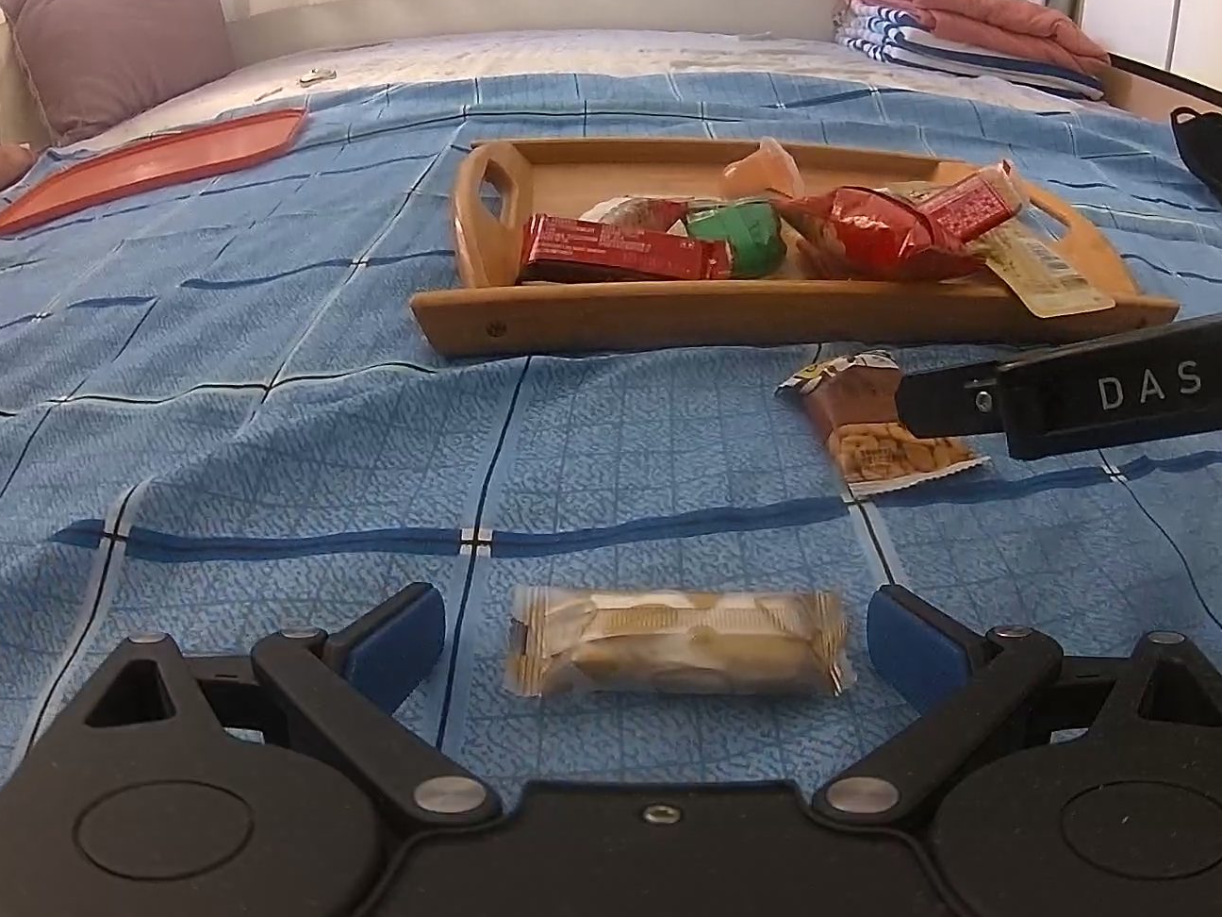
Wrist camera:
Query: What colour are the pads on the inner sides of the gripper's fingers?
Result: Dark blue
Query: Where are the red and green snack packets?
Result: They are in the wooden tray with cut-out handles.
Query: how long is the biscuit packet near (x=677, y=654) actually, not in the image
[millimeters] Reply in plain English.
Result: Probably 76 mm.
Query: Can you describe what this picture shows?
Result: A black two-fingered gripper faces a wrapped snack bar on a checked cloth spread over a bed, with a tray of packaged snacks further back.
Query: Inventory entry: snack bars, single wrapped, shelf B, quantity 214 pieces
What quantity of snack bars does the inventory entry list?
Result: The entry lists 214 pieces.
